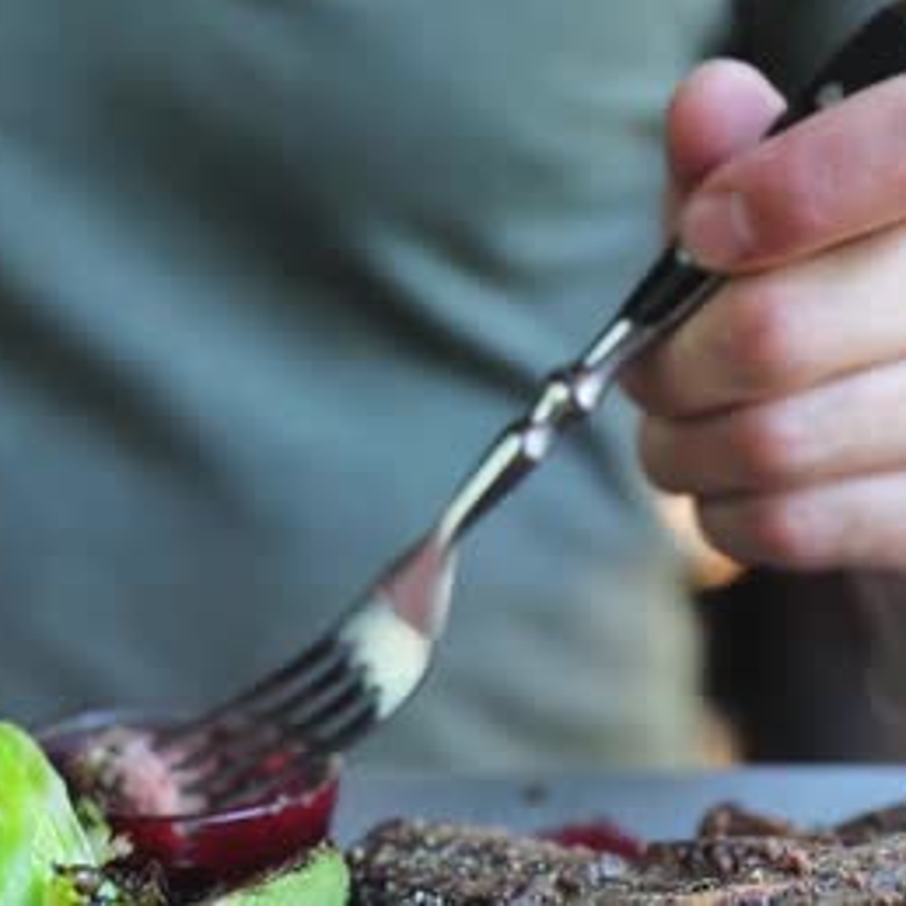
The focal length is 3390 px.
the metal fork @ column 578, row 390 depth	66 centimetres.
the red sauce/pixel column 208, row 309 closer to camera	The red sauce.
distance from camera to pixel column 183, row 739	66 centimetres.
pixel column 575, row 54 distance to camera	83 centimetres.
